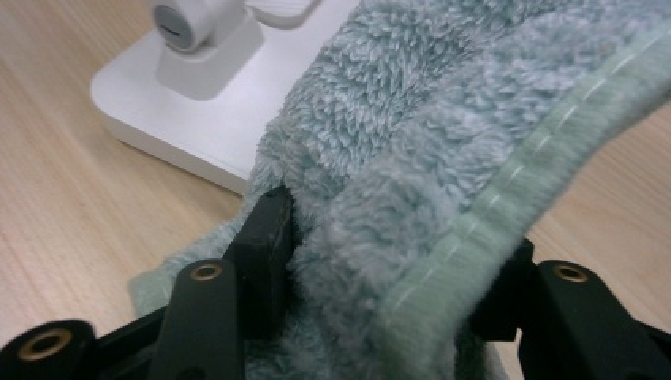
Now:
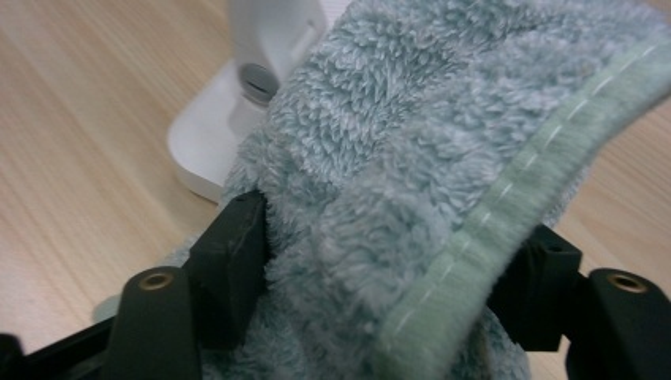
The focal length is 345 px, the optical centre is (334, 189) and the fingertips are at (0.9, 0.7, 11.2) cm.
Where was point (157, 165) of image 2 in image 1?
[89, 117]
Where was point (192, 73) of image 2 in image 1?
[127, 25]
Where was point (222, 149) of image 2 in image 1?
[153, 100]
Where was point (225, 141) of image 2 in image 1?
[152, 91]
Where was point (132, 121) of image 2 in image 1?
[69, 76]
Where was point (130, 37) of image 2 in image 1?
out of view
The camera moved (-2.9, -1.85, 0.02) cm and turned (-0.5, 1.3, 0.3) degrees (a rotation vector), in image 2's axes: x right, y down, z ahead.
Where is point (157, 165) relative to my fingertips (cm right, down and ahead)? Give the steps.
Match in image 1: (89, 117)
Lens distortion: small
Corrected for the turn = (89, 117) rotated by (0.5, -1.3, -0.3) degrees = (76, 114)
Parallax in x = 76 - 157 = -81 px
Pixels from centre = 76 - 334 = -258 px
Depth = (focal length · move right - pixels from centre · move ahead) / parallax = (345 · (-2.9) - (-258) · 0.02) / (-81) = (-1000.5 - (-5.16)) / (-81) = -995.34 / (-81) = 12.3 cm
Right of the camera = (x - centre x) · depth / focal length = (157 - 334) · 12.3 / 345 = -6.3 cm
Down from the camera = (y - centre y) · depth / focal length = (165 - 189) · 12.3 / 345 = -0.9 cm
Offset = (right, down, depth) - fingertips = (-6.3, -0.9, 12.3) - (0.9, 0.7, 11.2) = (-7.2, -1.6, 1.1) cm
Between the fingers? no
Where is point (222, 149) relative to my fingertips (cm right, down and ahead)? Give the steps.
Match in image 1: (153, 100)
Lens distortion: small
Corrected for the turn = (153, 100) rotated by (0.5, -1.3, -0.3) degrees = (142, 97)
Parallax in x = 142 - 222 = -80 px
Pixels from centre = 142 - 334 = -192 px
Depth = (focal length · move right - pixels from centre · move ahead) / parallax = (345 · (-2.9) - (-192) · 0.02) / (-80) = (-1000.5 - (-3.84)) / (-80) = -996.66 / (-80) = 12.5 cm
Right of the camera = (x - centre x) · depth / focal length = (222 - 334) · 12.5 / 345 = -4.1 cm
Down from the camera = (y - centre y) · depth / focal length = (149 - 189) · 12.5 / 345 = -1.4 cm
Offset = (right, down, depth) - fingertips = (-4.1, -1.4, 12.5) - (0.9, 0.7, 11.2) = (-5.0, -2.1, 1.3) cm
Between the fingers? no
